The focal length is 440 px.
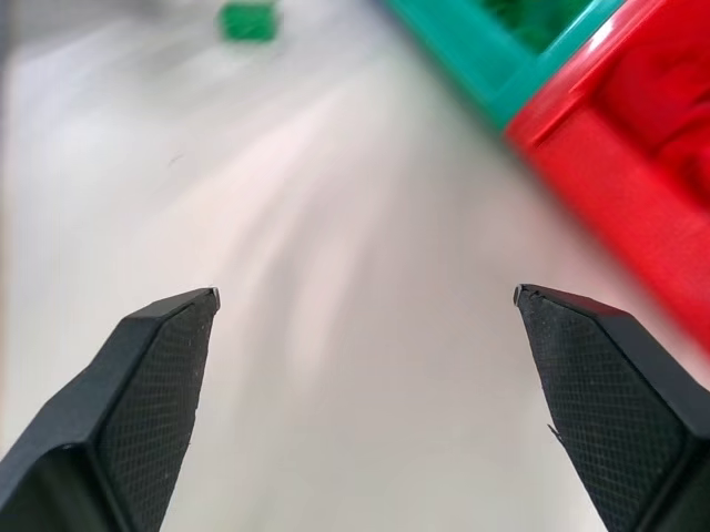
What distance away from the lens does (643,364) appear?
0.212 ft

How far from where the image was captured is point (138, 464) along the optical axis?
63mm

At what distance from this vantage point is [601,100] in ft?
0.546

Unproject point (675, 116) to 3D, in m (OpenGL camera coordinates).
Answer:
(0.116, 0.053, -0.154)

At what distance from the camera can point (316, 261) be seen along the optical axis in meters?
0.190

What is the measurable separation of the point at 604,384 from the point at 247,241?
0.511ft

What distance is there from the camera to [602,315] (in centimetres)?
7.5

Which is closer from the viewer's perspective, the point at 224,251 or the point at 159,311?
the point at 159,311

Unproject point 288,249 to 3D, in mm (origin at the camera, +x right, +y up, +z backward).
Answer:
(-26, 7, -193)

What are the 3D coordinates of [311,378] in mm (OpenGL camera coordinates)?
(-14, -41, -158)

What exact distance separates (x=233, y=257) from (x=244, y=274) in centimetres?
1.0

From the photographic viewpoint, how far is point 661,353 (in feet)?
0.220

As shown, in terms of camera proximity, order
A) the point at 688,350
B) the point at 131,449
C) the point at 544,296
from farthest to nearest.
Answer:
the point at 688,350 > the point at 544,296 > the point at 131,449

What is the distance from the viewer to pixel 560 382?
8.3 centimetres

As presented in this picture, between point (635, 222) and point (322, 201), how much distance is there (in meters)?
0.127

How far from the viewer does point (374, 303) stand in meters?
0.177

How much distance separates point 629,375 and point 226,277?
0.504 feet

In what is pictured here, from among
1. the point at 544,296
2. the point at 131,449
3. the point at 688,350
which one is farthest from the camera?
the point at 688,350

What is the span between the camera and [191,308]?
0.086m

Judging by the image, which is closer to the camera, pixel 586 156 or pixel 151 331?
pixel 151 331

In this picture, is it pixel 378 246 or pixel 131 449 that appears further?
pixel 378 246

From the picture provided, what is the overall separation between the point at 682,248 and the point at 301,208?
0.149 m

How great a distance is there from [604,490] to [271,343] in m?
0.122
